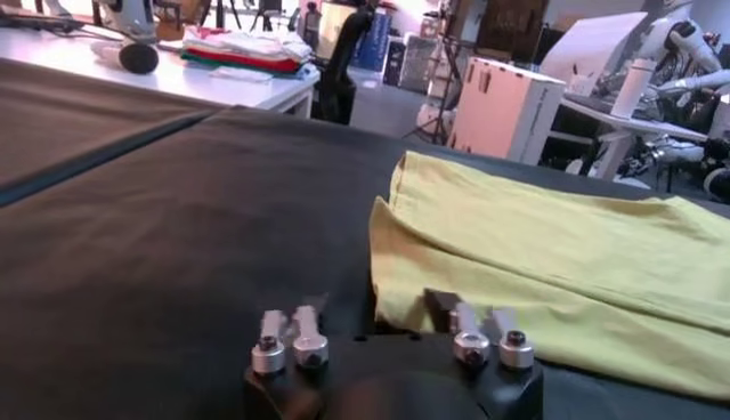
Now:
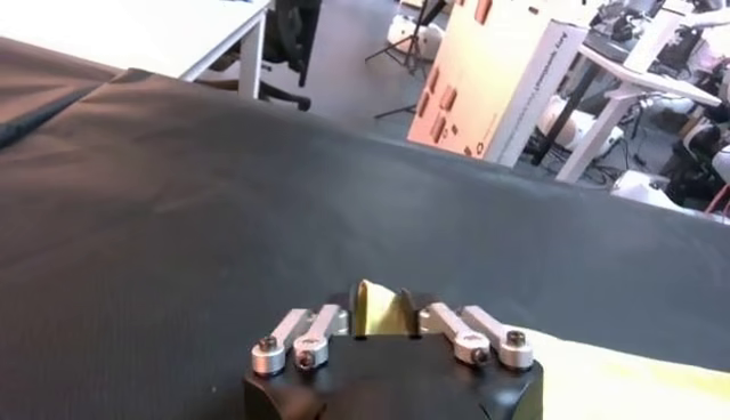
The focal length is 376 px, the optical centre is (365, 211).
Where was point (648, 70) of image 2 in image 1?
[633, 116]
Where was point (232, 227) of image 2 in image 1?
[296, 160]
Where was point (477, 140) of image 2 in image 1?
hidden
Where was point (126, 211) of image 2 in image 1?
[243, 151]
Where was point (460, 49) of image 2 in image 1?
[470, 115]
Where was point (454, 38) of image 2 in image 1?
[465, 107]
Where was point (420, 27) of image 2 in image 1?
[443, 111]
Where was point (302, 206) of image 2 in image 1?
[334, 156]
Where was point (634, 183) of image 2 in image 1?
hidden
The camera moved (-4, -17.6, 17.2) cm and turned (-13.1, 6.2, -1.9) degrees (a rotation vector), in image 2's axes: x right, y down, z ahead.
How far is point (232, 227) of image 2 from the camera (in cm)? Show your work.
In image 1: (296, 160)
Lens distortion: small
With the camera's turn undone = (296, 160) rotated by (13.1, -6.2, 1.9) degrees = (250, 62)
Shift in y = 62 − 227 = -165 px
Pixels from centre = 62 − 211 = -149 px
Depth = (focal length × move down − pixels from centre × move ahead) / shift = (376 × (-17.6) − (-149) × 17.2) / (-165) = (-6617.6 − (-2562.8)) / (-165) = -4054.8 / (-165) = 24.6 cm
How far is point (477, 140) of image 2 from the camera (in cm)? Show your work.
In image 1: hidden, so can't triangulate
Estimated depth ≈ 117.3 cm
